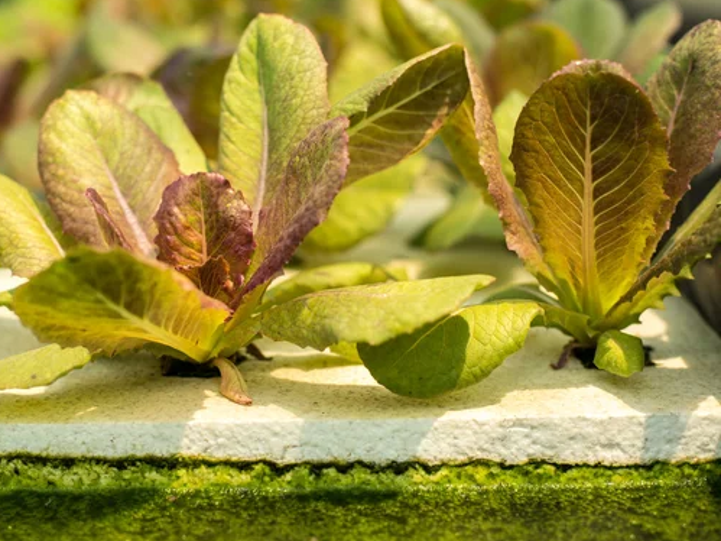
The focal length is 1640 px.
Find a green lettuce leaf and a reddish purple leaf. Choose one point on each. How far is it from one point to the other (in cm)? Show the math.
Green lettuce leaf: pixel (591, 181), depth ≈ 58.8 cm
Reddish purple leaf: pixel (299, 198), depth ≈ 57.3 cm
Difference across the image ≈ 10.5 cm
Depth difference = 58.8 − 57.3 = 1.5 cm
Straight-line distance = √(difference across the image² + depth difference²) = √(10.5² + 1.5²) = 10.6 cm
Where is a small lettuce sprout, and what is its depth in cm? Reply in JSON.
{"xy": [217, 224], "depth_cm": 58.9}
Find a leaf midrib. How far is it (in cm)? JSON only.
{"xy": [588, 224], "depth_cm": 60.2}
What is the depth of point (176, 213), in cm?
58.5
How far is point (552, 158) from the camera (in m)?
0.585
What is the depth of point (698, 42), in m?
0.605
